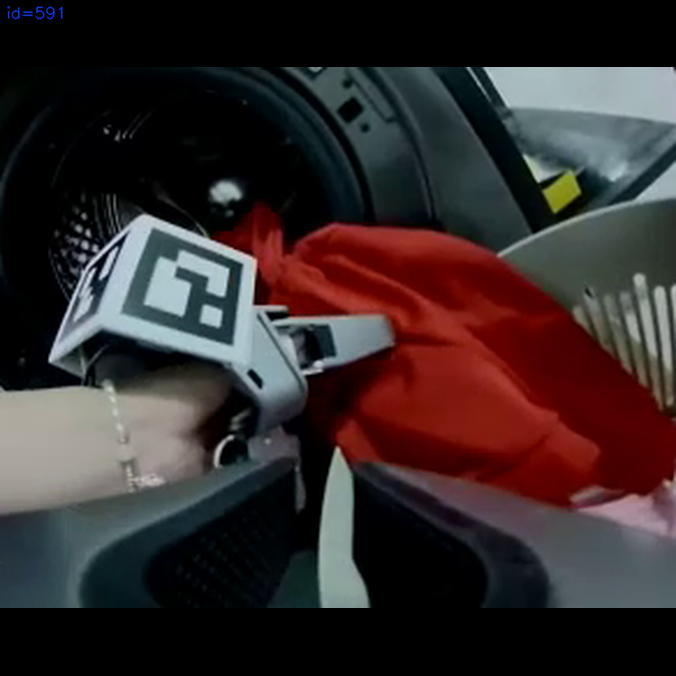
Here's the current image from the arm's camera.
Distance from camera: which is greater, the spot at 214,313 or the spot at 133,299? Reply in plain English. Between the spot at 214,313 and the spot at 133,299, the greater distance from the camera belongs to the spot at 214,313.
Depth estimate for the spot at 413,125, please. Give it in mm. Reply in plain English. The z-distance from the camera to the spot at 413,125 is 265 millimetres.
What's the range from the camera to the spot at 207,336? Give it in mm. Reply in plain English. The camera sees the spot at 207,336 at a depth of 146 millimetres.
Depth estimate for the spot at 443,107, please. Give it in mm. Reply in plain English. Looking through the camera, the spot at 443,107 is about 263 millimetres away.
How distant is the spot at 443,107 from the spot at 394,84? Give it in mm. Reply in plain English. Between the spot at 394,84 and the spot at 443,107, the distance is 52 millimetres.
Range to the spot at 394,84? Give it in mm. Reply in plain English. The scene depth at the spot at 394,84 is 243 millimetres.
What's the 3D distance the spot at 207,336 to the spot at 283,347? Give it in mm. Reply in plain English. The distance separating the spot at 207,336 and the spot at 283,347 is roughly 42 millimetres.
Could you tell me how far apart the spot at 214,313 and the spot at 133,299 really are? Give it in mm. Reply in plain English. The distance separating the spot at 214,313 and the spot at 133,299 is roughly 36 millimetres.
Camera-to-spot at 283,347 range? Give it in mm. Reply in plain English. The spot at 283,347 appears at a camera distance of 176 millimetres.
